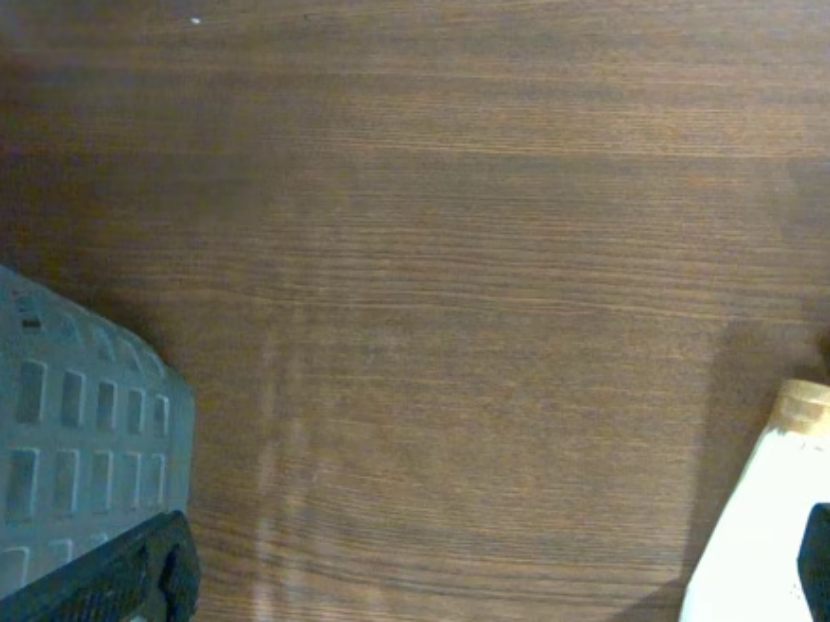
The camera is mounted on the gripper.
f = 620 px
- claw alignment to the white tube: Right by 12.0 cm, down by 18.8 cm.
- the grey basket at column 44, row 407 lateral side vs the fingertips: Left.
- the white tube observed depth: 29.8 cm.
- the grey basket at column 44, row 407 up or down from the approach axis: Down.
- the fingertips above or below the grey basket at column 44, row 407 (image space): Below.
